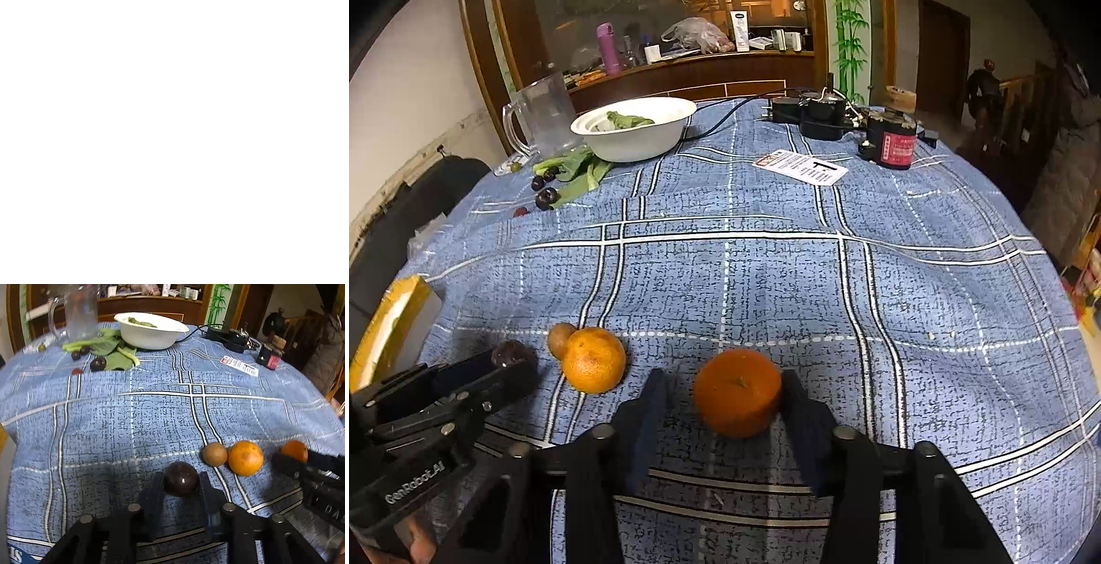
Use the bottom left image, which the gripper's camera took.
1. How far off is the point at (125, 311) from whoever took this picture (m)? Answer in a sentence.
The point at (125, 311) sits 0.763 m from the camera.
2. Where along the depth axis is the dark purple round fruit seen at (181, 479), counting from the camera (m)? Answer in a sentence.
The camera sees the dark purple round fruit seen at (181, 479) at a depth of 0.108 m.
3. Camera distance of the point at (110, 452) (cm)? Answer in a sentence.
The distance from the camera to the point at (110, 452) is 13.4 cm.
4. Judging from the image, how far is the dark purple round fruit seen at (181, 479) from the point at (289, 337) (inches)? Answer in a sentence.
The straight-line distance between the dark purple round fruit seen at (181, 479) and the point at (289, 337) is 142.9 in.
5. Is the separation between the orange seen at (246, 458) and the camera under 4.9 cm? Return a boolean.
False
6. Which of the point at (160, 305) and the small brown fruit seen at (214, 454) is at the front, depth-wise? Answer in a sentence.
Between the point at (160, 305) and the small brown fruit seen at (214, 454), the one that comes first in depth is the small brown fruit seen at (214, 454).
